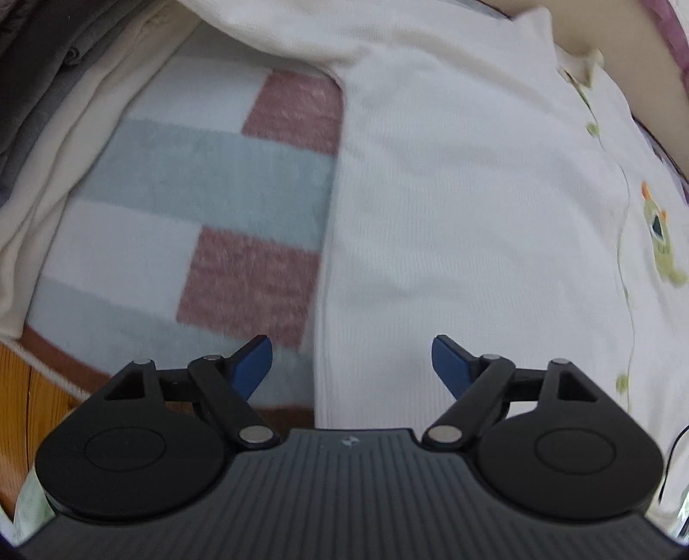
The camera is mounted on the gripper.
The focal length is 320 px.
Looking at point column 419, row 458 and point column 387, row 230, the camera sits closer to point column 419, row 458.
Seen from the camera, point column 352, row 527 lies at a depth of 4.2 centimetres.
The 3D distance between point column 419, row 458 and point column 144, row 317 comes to 14.4 centimetres.
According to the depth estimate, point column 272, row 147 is 17.2 centimetres from the camera.
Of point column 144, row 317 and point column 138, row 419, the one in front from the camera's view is point column 138, row 419.
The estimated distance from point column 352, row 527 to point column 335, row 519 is 0.3 centimetres.
